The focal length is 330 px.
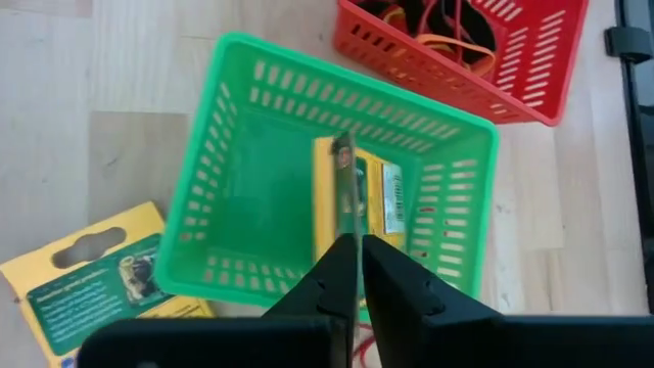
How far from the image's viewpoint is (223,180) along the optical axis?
0.185m

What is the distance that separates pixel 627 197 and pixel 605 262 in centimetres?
6.4

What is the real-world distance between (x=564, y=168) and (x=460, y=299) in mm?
267

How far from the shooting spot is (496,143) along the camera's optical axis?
0.177m

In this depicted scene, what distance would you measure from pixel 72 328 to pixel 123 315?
0.83 inches

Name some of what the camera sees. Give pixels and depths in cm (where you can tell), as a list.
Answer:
- green basket [226, 123]: 17.0 cm
- flat yellow packet [344, 184]
- label [387, 199]

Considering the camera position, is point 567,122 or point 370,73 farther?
point 567,122

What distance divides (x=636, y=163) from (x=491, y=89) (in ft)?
0.721

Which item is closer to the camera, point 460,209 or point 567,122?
point 460,209

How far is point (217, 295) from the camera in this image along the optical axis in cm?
13.4

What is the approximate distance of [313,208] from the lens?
202 millimetres

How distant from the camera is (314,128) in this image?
20.7 cm

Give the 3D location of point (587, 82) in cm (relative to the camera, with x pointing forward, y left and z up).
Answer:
(28.7, -22.5, 9.3)

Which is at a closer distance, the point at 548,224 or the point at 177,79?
the point at 177,79

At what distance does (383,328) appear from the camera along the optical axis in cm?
8.2

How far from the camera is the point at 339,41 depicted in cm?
20.2

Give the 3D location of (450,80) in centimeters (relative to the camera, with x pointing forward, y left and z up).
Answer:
(19.3, -7.0, 6.3)

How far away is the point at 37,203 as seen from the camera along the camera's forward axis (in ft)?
0.532
